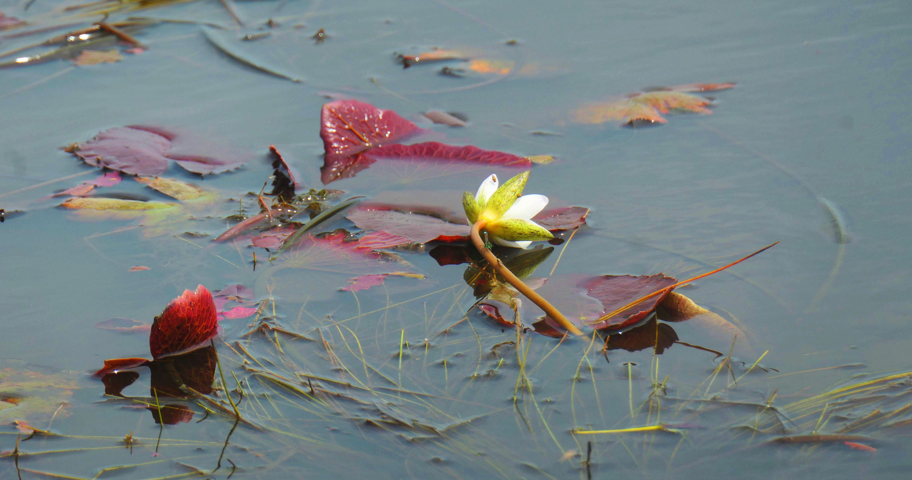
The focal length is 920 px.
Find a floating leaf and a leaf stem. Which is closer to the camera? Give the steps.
Floating leaf: pixel (439, 216), depth ≈ 74.4 cm
Leaf stem: pixel (671, 287), depth ≈ 62.0 cm
Compare the depths: 62.0 < 74.4
Closer: leaf stem
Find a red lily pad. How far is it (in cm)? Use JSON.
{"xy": [418, 162], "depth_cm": 82.2}
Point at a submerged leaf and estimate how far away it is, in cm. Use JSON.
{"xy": [158, 150], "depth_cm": 86.0}
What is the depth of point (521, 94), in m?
0.968
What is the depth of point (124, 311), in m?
0.658
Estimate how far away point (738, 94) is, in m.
0.925
